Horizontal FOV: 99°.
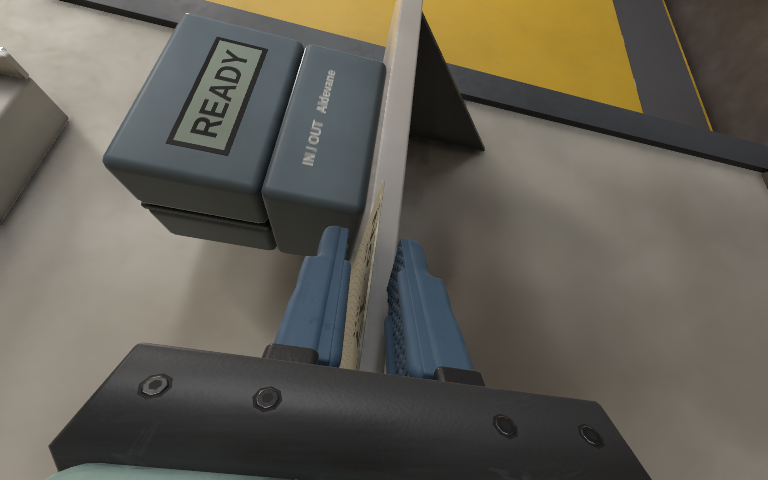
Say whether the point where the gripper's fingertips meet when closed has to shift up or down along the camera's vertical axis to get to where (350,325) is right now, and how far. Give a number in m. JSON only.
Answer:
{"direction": "down", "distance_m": 0.038}

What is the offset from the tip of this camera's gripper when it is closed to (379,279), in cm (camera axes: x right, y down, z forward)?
(0.4, 1.4, 3.7)

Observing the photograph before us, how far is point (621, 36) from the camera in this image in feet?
3.147

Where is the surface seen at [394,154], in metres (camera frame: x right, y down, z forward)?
(0.007, -0.059, 0.226)

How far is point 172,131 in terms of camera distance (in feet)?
0.804

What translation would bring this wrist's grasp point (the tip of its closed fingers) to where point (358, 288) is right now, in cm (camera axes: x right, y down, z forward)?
(-0.6, 1.6, 1.7)

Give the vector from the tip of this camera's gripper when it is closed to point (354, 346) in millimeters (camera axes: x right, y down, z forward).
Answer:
(-5, 35, -16)

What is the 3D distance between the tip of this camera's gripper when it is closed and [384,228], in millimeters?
53

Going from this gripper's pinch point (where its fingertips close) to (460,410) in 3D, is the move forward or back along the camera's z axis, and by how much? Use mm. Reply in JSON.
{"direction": "back", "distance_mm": 91}

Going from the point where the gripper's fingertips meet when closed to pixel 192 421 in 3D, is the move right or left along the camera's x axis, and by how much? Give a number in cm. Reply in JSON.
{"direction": "left", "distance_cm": 2.2}

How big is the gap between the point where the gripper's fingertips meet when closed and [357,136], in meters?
0.157

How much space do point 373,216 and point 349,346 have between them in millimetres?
65

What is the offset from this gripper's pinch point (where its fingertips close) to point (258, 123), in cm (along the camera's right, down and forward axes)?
(-9.3, -10.2, 10.9)

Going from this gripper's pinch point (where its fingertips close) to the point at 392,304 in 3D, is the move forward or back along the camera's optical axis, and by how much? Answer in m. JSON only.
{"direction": "back", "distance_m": 0.018}

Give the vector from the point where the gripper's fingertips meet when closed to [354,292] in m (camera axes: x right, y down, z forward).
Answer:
(-0.010, 0.022, 0.042)

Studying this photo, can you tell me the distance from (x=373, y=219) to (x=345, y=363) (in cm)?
7.4

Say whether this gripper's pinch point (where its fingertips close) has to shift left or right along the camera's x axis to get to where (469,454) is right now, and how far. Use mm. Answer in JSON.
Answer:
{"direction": "right", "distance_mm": 21}

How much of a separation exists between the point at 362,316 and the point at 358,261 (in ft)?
0.278

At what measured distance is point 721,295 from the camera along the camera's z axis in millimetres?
541

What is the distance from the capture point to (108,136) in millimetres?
447
